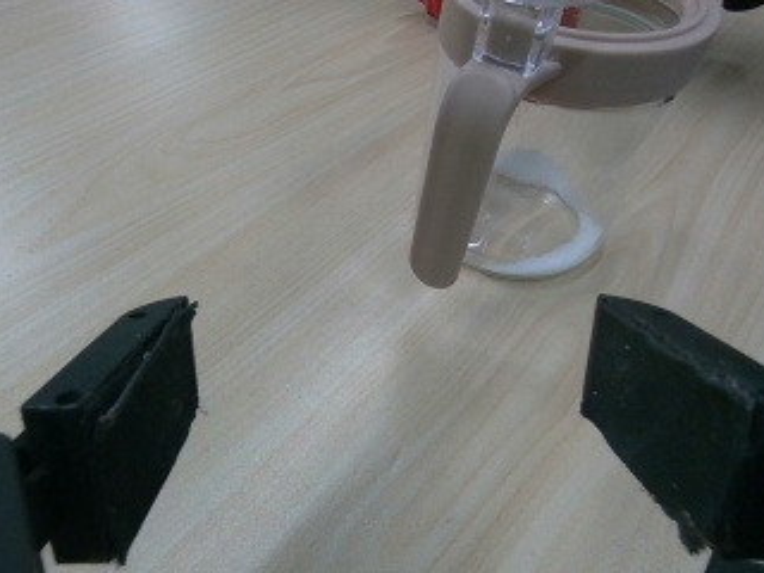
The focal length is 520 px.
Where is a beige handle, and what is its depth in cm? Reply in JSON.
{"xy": [485, 89], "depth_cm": 12.9}
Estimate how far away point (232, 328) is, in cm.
18.7
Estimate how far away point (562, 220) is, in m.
0.185
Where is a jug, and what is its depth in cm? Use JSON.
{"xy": [595, 60], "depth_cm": 13.4}
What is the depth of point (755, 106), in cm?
29.8
